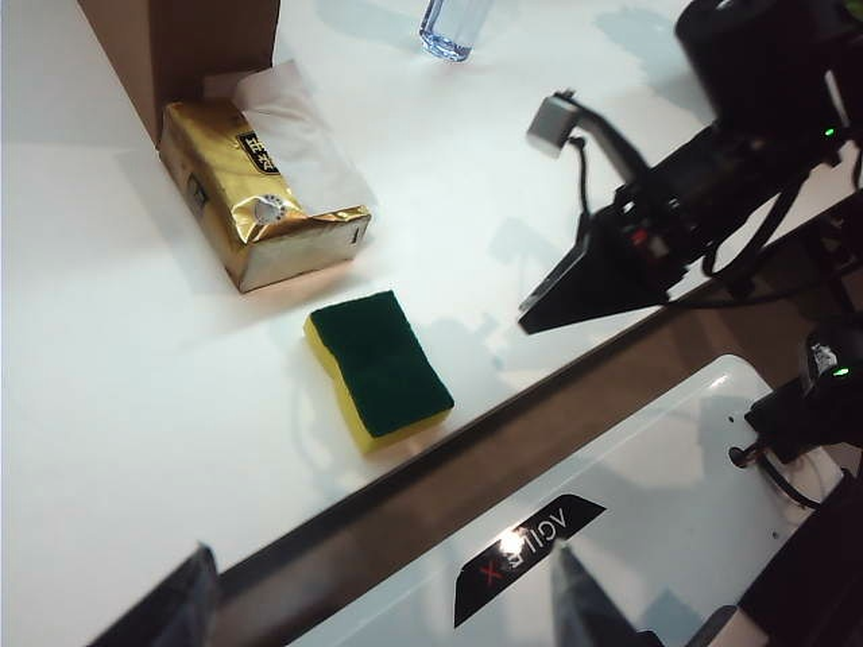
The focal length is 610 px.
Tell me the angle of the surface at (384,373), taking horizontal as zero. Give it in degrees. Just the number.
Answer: 6
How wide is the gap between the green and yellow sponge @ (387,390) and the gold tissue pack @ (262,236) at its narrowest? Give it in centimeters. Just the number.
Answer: 4.3
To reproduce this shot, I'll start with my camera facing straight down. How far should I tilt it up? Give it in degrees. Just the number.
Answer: 37
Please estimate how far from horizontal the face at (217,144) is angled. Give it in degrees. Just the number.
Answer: 14
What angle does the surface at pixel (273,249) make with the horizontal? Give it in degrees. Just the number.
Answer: 84
